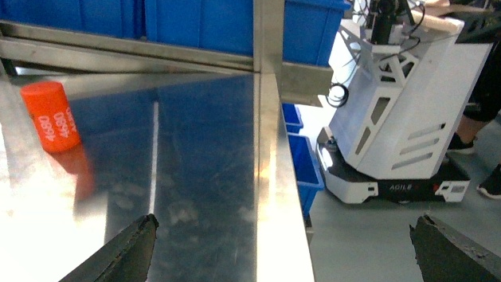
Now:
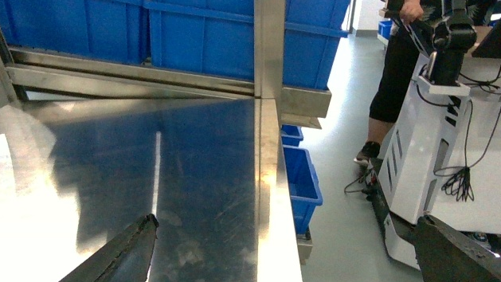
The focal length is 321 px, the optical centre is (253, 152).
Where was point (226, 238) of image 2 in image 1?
[223, 198]
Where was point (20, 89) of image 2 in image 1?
[8, 64]
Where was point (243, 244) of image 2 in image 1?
[241, 203]
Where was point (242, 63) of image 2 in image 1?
[241, 37]
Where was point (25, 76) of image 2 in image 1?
[14, 49]
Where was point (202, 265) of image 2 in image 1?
[196, 223]
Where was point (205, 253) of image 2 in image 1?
[199, 212]
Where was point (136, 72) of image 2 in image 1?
[130, 47]
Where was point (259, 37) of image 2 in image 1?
[258, 6]
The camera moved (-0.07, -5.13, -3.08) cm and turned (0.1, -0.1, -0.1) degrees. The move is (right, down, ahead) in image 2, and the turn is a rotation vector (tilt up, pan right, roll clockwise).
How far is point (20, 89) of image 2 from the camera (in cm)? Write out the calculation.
Match in image 1: (8, 64)
Lens distortion: small
Corrected for the turn = (8, 64) rotated by (-0.1, 0.1, 0.1) degrees = (9, 64)
Parallax in y = 64 - 89 = -25 px
Pixels from centre = 64 - 152 = -88 px
Depth = (focal length · move down - pixels from centre · move ahead) / parallax = (321 · (-5.13) - (-88) · (-3.08)) / (-25) = (-1646.73 - 271.04) / (-25) = -1917.77 / (-25) = 76.7 cm
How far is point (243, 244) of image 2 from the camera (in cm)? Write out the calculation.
Match in image 1: (241, 203)
Lens distortion: small
Corrected for the turn = (241, 203) rotated by (-0.1, 0.1, 0.1) degrees = (241, 204)
Parallax in y = 204 - 244 = -40 px
Pixels from centre = 204 - 152 = 52 px
Depth = (focal length · move down - pixels from centre · move ahead) / parallax = (321 · (-5.13) - 52 · (-3.08)) / (-40) = (-1646.73 - (-160.16)) / (-40) = -1486.57 / (-40) = 37.2 cm
